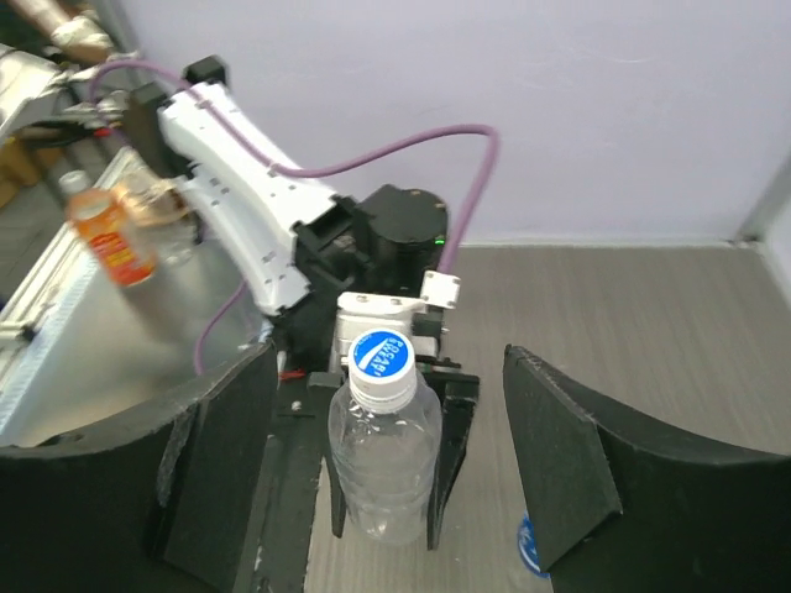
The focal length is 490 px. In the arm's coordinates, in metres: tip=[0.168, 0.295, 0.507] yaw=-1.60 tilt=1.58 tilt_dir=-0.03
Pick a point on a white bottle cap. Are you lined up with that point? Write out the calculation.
White bottle cap: pixel (383, 373)
Going straight down, the gripper lands at: (398, 545)
Gap right in the picture ≈ -0.004 m
Gap up in the picture ≈ 0.025 m
Picture right, in the arm's axes = (cos(yaw), sin(yaw)) = (cos(-1.60), sin(-1.60)) = (-0.029, -1.000)
Picture up, in the arm's axes = (-sin(yaw), cos(yaw)) = (1.000, -0.029)
Move = gap right × picture right + gap up × picture up = -0.004 × (-0.029, -1.000) + 0.025 × (1.000, -0.029) = (0.025, 0.003) m
Target = tip + move = (0.168, 0.295) + (0.025, 0.003) = (0.193, 0.298) m
Distance to move = √(0.025² + 0.003²) = 0.025 m
Lined up (within 0.02 m)? 0.025 ≥ 0.02, so no
